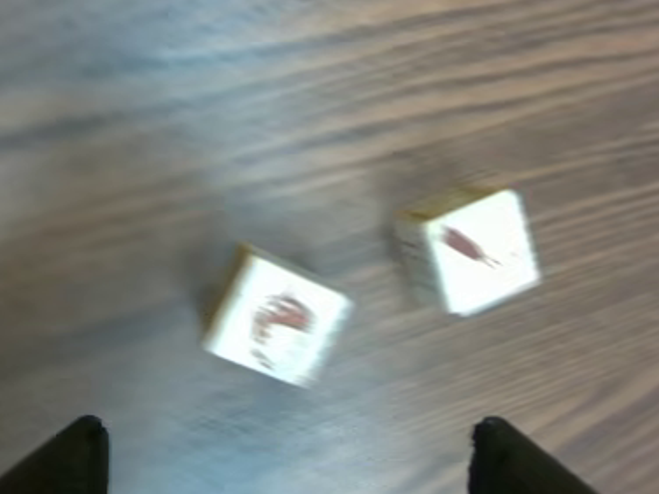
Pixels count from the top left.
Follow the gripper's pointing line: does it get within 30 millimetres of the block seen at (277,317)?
yes
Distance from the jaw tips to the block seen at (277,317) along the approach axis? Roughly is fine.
Looks like 0.06 metres.
